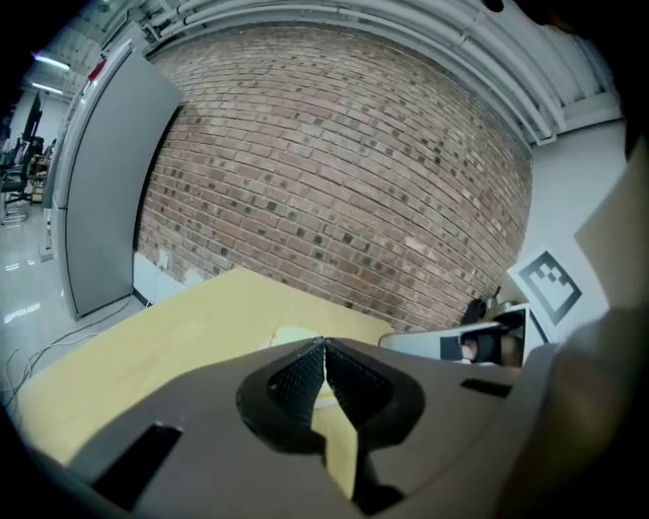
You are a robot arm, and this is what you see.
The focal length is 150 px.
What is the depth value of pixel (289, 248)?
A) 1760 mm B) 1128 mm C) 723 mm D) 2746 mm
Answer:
C
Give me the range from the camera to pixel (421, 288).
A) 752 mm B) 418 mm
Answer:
A
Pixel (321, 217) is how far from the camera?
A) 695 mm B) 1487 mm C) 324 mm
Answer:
A
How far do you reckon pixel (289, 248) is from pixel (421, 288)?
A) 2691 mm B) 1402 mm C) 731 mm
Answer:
C
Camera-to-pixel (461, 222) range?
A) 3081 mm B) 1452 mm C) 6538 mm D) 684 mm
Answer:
D
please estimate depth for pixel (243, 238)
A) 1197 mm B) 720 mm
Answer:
B
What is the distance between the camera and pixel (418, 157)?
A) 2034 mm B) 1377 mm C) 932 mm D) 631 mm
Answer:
D
